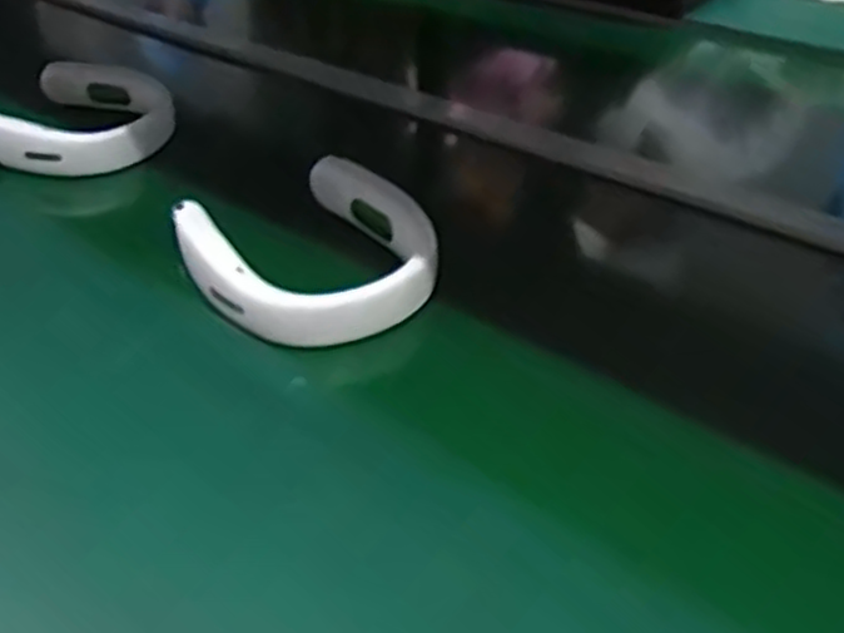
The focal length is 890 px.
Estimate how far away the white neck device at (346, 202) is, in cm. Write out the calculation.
Opposite edges: (179, 252), (438, 252)
True span ≈ 21.3 cm
Span in pixels = 438 - 179 = 259 px
Distance = focal length × true span / span in pixels = 890 × 21.3 / 259 = 73.2 cm
